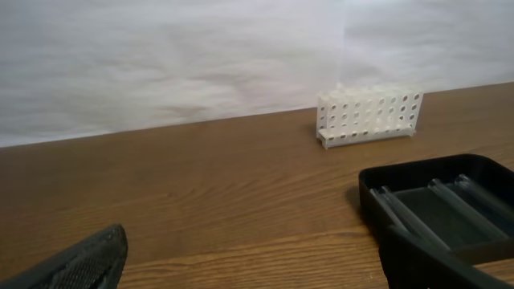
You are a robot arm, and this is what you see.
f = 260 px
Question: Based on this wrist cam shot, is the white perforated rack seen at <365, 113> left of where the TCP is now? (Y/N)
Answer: N.

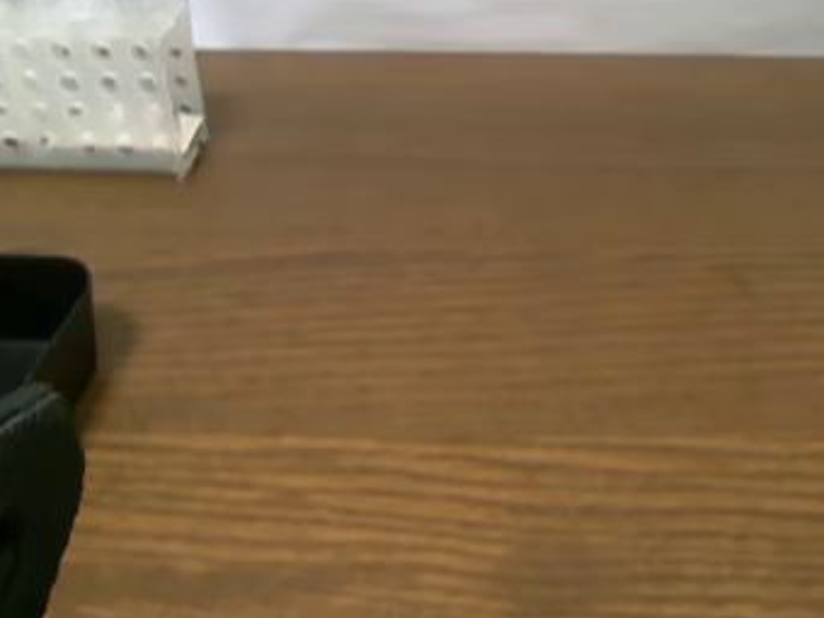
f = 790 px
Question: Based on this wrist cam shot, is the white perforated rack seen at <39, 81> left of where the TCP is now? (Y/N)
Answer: Y.

